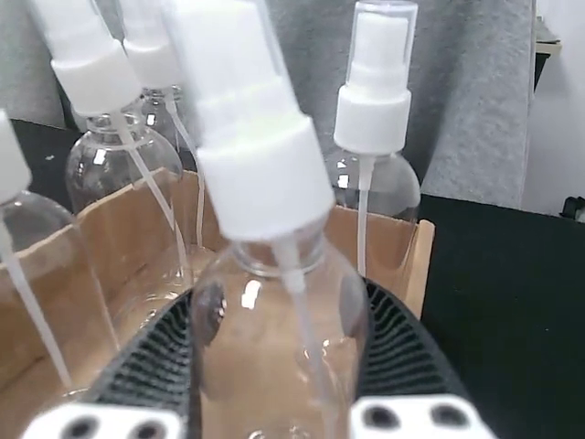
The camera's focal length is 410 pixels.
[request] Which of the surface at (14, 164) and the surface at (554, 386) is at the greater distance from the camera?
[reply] the surface at (554, 386)
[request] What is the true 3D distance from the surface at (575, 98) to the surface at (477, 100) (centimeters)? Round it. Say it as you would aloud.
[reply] one hundred forty-three centimetres
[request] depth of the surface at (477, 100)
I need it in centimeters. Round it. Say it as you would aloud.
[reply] thirty-two centimetres
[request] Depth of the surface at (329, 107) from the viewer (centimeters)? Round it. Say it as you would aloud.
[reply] thirty-seven centimetres
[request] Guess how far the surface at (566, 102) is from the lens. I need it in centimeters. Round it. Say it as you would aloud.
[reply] one hundred forty-six centimetres
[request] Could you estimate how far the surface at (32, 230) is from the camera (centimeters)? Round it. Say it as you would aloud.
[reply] ten centimetres
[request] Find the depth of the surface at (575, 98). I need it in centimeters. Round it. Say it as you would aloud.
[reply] one hundred forty-three centimetres
